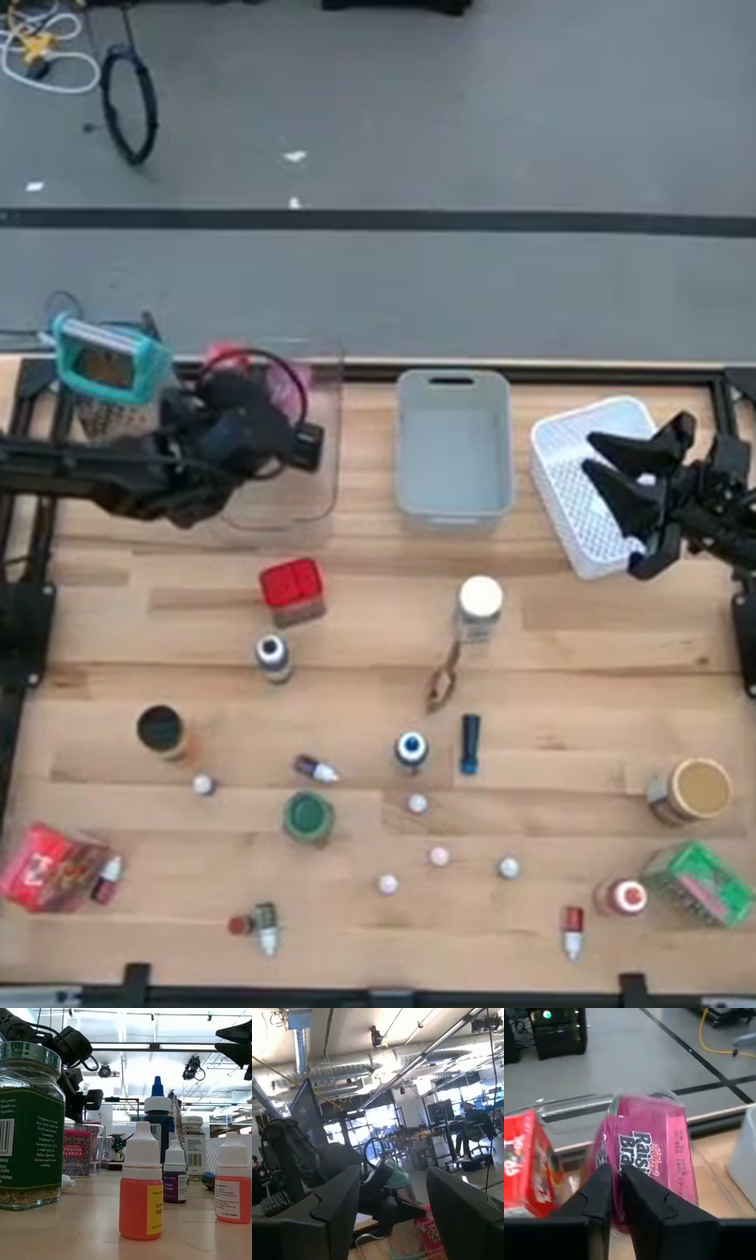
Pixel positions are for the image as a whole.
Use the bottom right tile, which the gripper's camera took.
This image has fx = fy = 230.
Quick one: lateral offset from the jaws to the pink cereal packet located at (652, 1151) in inches?
Answer:
right 0.7 in
Give the along-axis distance from the fingertip plane to the pink cereal packet located at (652, 1151). (in inches)
Answer:
0.3 in
